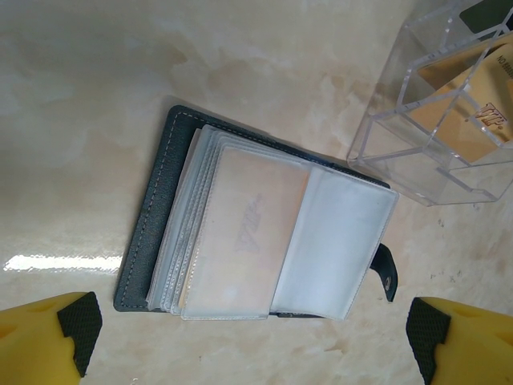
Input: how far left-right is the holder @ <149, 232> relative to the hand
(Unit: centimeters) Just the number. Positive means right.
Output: -5.1
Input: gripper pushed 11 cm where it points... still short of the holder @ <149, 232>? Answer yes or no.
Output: No
